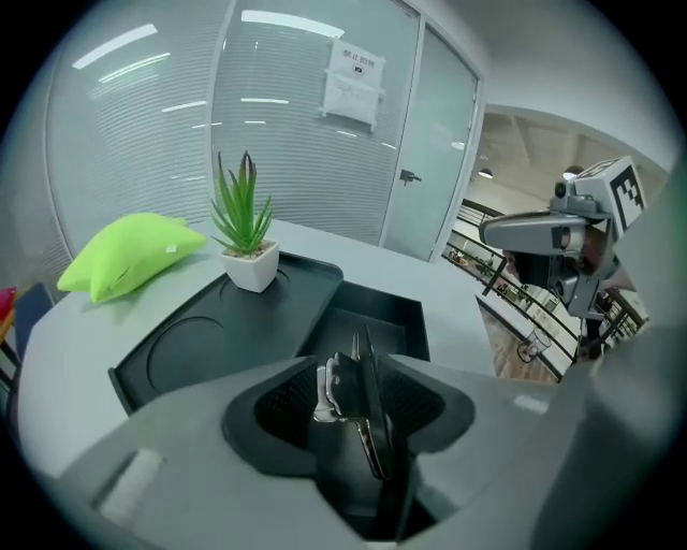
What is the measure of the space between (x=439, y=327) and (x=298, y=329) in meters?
0.23

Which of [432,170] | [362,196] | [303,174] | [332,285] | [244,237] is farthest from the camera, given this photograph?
[432,170]

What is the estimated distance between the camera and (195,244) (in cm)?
27.9

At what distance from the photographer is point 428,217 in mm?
1387

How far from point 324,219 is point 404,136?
0.77 m

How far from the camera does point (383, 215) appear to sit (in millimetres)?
1123

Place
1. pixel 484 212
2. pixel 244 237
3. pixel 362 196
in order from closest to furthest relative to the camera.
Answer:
pixel 244 237
pixel 362 196
pixel 484 212

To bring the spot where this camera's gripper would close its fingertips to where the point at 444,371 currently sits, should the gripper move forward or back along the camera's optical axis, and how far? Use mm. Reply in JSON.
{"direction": "back", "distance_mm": 51}

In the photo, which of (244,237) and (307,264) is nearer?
(244,237)

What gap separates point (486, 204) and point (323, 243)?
5.40 meters

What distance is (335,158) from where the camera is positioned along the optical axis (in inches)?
29.75

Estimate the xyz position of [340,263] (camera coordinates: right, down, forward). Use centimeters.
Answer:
(-0.9, -2.9, 36.7)

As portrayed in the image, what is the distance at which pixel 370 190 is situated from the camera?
3.163ft

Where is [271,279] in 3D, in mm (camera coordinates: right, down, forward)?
(-87, 4, 183)

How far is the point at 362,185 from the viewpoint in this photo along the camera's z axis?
3.005 feet

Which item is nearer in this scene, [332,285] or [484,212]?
[332,285]

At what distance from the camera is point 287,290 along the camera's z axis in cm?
17.9

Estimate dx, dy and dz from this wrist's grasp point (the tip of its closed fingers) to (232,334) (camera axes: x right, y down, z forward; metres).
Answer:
(-0.108, -0.002, 0.013)

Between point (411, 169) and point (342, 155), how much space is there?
1.855ft

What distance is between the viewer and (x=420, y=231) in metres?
1.44

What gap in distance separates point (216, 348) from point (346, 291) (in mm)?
163

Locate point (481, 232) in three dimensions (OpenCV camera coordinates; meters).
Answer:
(0.147, -0.047, 0.141)

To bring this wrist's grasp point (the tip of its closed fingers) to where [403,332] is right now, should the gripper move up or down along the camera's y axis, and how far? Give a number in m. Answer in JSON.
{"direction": "down", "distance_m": 0.027}

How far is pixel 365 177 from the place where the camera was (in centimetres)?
89.7

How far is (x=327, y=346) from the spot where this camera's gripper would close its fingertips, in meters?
0.09

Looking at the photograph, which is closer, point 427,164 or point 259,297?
point 259,297
